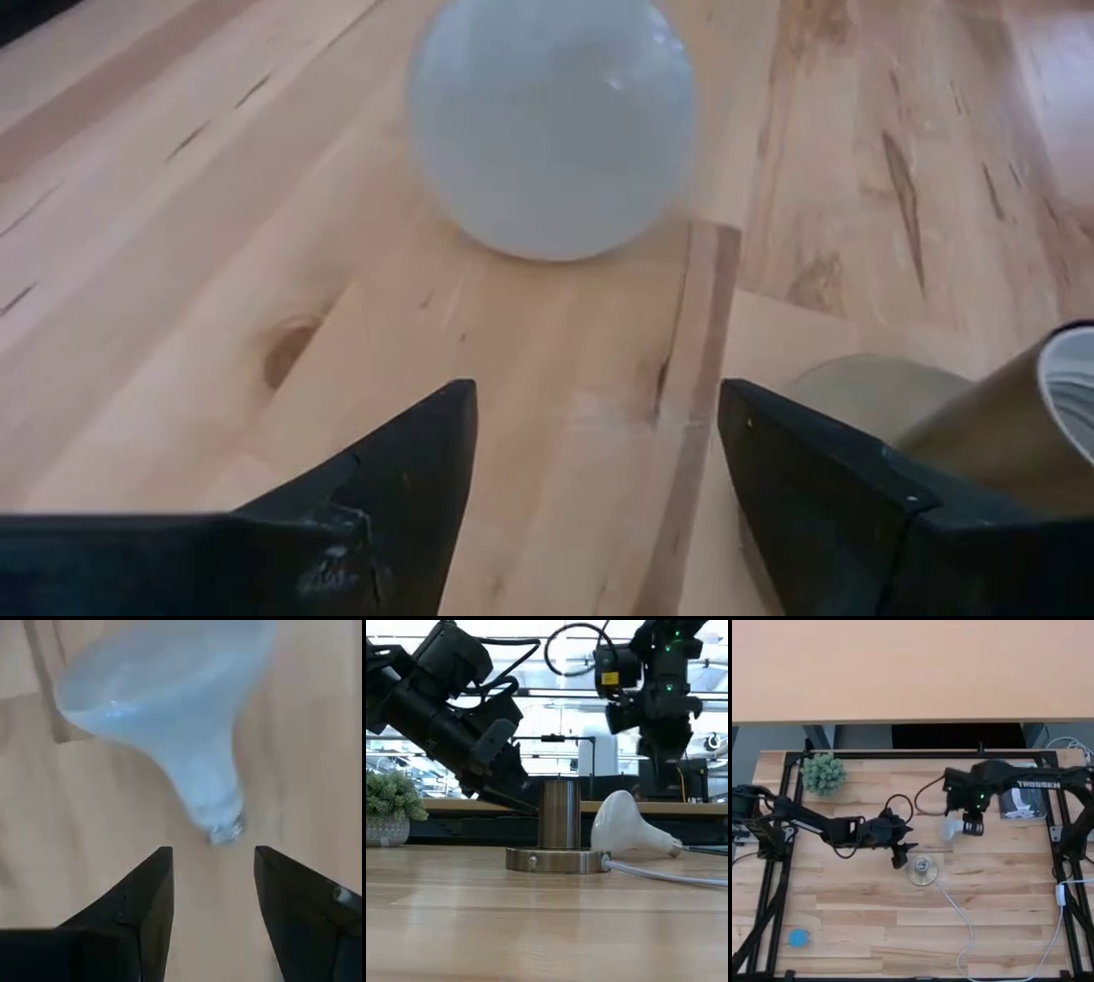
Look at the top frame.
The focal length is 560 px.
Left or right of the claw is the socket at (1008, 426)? right
